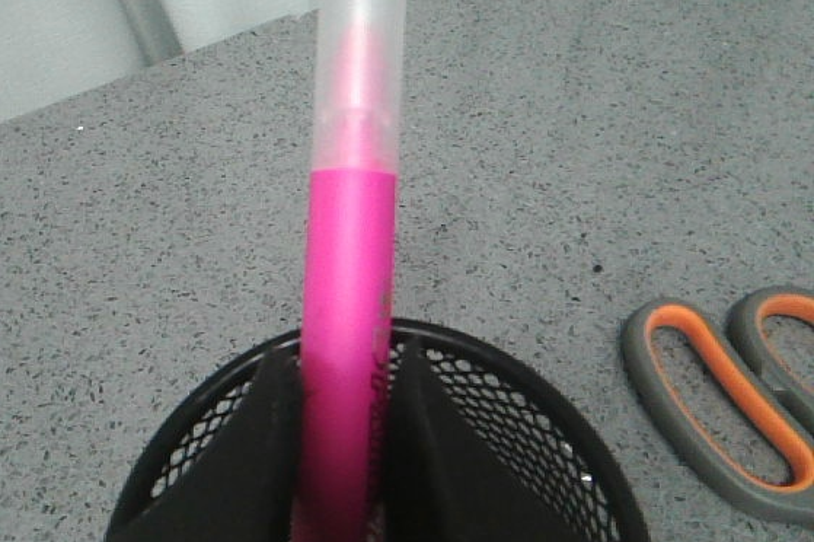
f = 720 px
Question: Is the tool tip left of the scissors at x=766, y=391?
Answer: Yep

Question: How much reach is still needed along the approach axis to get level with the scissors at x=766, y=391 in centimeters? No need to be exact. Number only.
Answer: 9

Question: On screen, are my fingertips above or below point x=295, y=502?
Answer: Above

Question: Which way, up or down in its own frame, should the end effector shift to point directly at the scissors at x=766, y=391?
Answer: down

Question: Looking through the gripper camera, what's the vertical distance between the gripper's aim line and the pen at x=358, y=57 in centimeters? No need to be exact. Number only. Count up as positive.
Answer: +6

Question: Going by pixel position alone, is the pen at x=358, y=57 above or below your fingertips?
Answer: Above

